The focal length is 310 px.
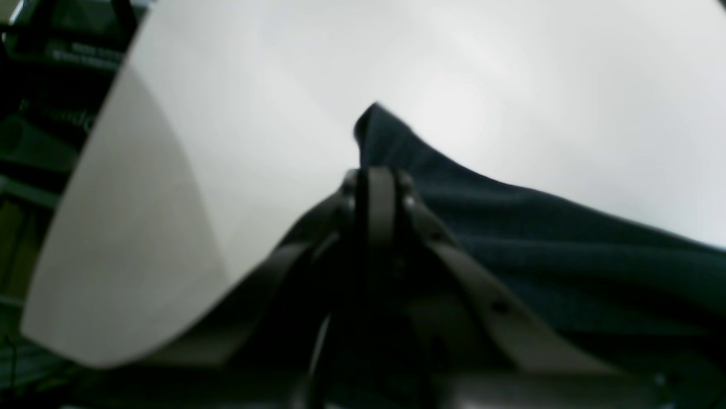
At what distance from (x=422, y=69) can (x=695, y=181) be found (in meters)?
0.193

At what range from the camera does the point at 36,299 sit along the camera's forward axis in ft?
0.617

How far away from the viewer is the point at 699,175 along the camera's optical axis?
197 millimetres

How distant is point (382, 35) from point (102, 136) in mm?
209

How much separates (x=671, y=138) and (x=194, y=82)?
330 millimetres

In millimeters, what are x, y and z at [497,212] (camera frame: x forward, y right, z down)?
(186, 78, 3)

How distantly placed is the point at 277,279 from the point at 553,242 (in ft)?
0.567

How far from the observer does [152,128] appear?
0.212m

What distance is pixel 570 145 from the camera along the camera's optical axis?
8.01 inches

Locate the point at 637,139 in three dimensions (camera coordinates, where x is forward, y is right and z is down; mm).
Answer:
(203, 179, -46)

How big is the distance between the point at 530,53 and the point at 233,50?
8.44 inches

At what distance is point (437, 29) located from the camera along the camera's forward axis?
225mm

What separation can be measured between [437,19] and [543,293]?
20.2cm

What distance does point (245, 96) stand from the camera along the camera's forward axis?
21.7cm

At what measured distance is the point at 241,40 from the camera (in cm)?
22.7

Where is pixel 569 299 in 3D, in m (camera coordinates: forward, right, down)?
(0.177, 0.116, 0.053)

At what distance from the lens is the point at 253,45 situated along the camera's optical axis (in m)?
0.226

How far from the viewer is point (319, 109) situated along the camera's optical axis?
0.700 ft
